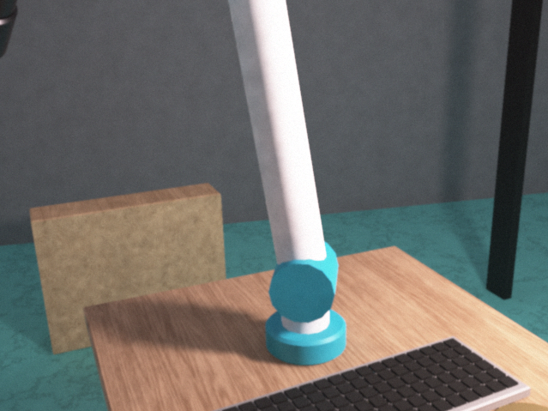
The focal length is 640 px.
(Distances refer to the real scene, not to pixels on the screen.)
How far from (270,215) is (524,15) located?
150.6 cm

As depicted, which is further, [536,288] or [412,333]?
[536,288]

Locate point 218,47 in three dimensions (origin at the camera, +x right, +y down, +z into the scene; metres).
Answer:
(-0.242, -0.683, 2.757)

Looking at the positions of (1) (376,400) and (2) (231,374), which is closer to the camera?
(1) (376,400)

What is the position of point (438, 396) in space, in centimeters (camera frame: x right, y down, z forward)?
(18.3, 21.3, 70.7)

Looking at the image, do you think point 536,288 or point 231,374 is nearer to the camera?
point 231,374

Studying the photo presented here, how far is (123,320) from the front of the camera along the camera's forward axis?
0.93 metres

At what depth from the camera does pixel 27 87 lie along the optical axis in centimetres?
265.3

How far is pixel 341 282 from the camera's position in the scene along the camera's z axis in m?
1.02

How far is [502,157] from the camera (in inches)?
83.38

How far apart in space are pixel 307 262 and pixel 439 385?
20.7 cm

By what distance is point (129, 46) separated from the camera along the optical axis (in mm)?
2683

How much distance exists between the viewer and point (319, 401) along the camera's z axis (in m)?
0.71

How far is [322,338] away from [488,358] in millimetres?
213

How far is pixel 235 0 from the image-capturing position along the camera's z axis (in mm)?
693

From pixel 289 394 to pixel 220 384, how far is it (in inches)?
3.77

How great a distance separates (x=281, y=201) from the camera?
0.75 metres
